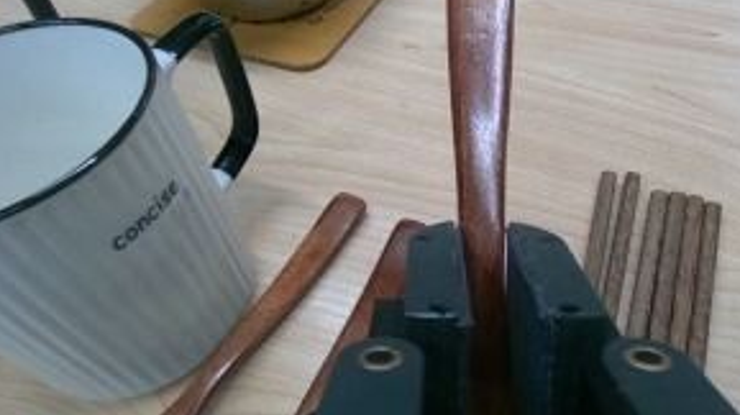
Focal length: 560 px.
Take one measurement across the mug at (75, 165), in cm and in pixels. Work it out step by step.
True span ≈ 11.7 cm
Endpoints: (75, 21), (75, 393)
Span in pixels = 393 − 21 = 372 px
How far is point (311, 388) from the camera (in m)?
0.184
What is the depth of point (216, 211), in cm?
18.2
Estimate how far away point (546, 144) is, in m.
0.262
